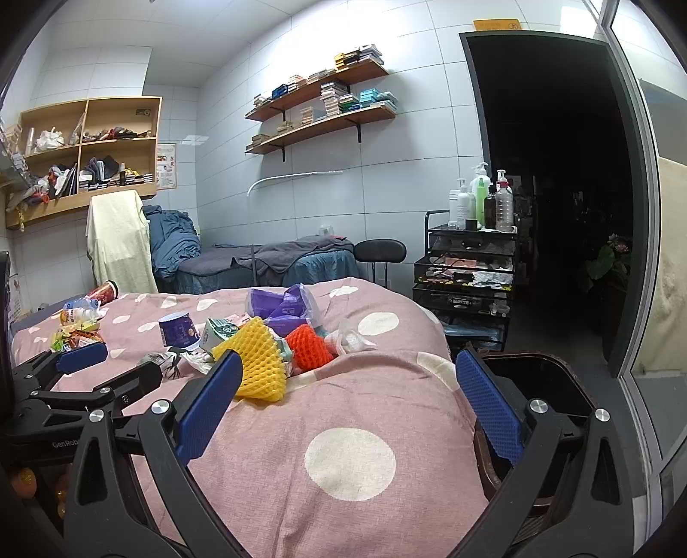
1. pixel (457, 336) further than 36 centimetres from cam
Yes
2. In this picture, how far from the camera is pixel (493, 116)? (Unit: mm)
Estimated at 1121 millimetres.
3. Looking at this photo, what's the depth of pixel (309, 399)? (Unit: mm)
Roughly 247 millimetres from the viewpoint.
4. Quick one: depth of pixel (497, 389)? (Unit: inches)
I'd estimate 3.0 inches.
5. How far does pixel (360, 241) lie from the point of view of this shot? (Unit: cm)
166.5 centimetres.
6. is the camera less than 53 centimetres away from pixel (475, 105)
No
